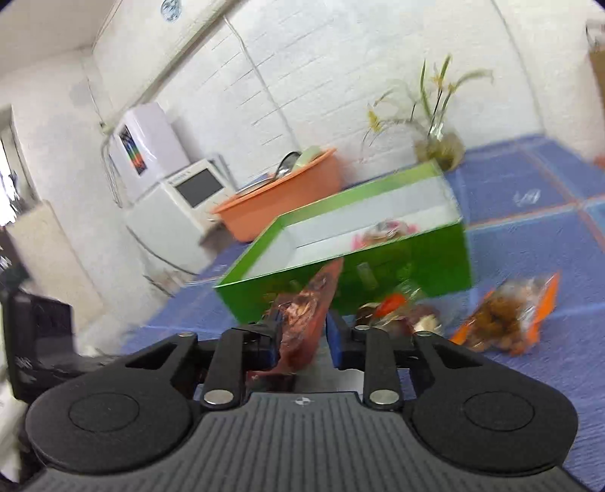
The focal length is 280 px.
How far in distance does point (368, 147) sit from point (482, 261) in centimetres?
53.3

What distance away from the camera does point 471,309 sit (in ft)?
0.663

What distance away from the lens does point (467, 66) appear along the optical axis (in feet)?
1.536

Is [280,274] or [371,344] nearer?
[371,344]

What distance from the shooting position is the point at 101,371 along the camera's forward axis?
54 mm

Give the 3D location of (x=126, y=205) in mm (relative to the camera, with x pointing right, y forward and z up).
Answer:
(-781, 1058, 178)

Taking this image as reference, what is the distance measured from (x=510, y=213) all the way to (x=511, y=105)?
41.1cm

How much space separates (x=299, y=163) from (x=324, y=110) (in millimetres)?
236

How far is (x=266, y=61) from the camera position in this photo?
67.3 cm

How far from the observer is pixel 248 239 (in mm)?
711

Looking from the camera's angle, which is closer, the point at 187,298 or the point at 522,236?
the point at 522,236

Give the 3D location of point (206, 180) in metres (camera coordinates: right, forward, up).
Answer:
(-0.325, 0.888, 0.219)

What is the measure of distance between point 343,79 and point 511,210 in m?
0.534

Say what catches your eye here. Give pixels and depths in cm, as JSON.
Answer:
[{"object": "orange-edged snack bag", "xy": [507, 322], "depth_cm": 13.9}]

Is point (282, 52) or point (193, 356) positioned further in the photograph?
point (282, 52)

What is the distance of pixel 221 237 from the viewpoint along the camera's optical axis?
2.969 feet

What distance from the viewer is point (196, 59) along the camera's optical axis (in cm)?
74.7

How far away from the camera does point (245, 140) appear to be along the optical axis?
0.848 m
